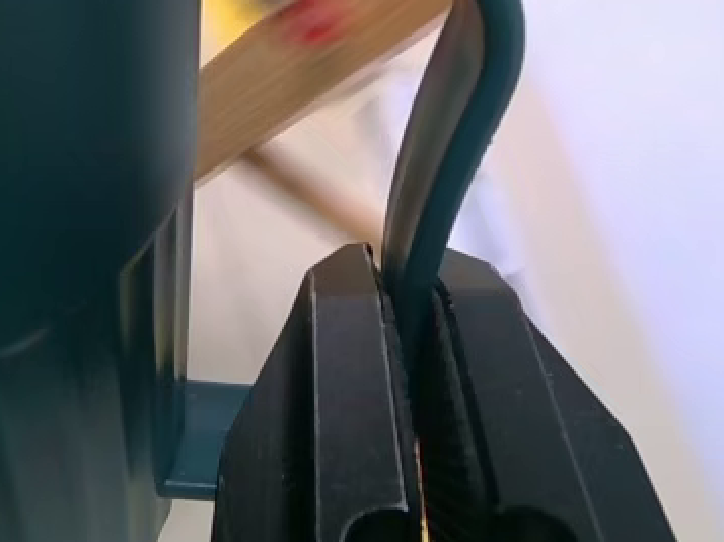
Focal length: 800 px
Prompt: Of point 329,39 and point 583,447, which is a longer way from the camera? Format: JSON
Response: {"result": "point 329,39"}

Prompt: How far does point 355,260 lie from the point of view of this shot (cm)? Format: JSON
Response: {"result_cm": 8.3}

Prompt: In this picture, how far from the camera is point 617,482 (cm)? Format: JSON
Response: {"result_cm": 6.5}

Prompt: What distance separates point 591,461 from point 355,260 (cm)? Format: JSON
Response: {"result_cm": 3.1}

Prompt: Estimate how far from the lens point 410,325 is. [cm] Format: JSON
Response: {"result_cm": 8.1}

